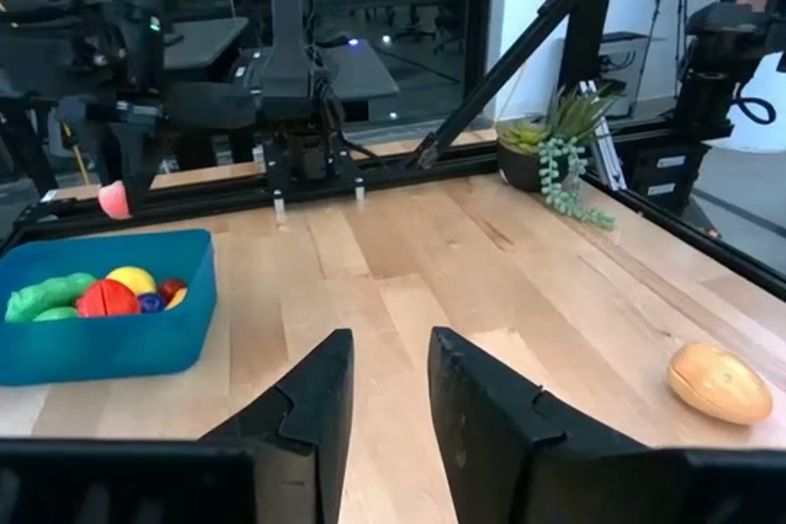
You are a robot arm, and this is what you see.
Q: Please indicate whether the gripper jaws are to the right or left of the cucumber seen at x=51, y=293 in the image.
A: right
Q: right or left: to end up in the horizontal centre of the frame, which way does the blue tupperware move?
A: right
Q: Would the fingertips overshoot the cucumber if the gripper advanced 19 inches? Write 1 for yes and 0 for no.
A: 1
